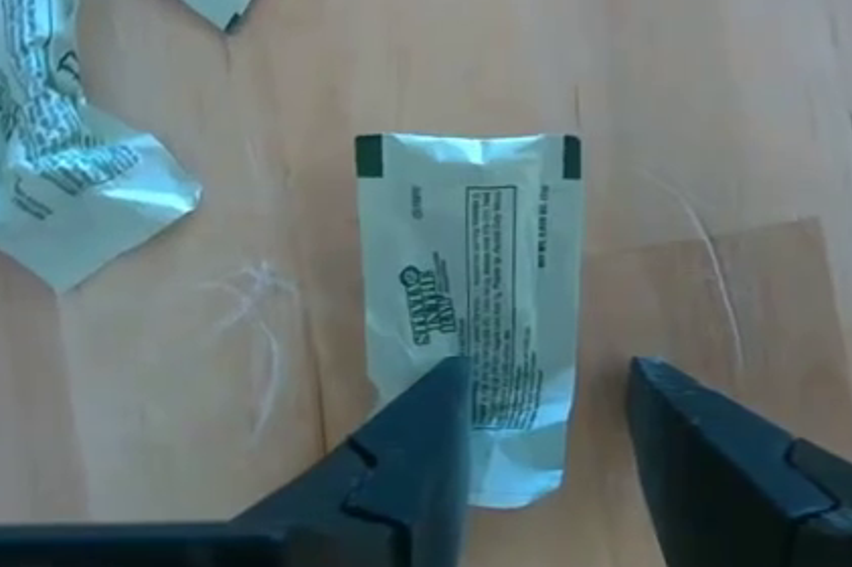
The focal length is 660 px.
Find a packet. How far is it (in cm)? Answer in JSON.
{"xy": [468, 201], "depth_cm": 10.0}
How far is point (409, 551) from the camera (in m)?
0.065
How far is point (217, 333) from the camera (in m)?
0.115
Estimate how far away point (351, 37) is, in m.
0.113
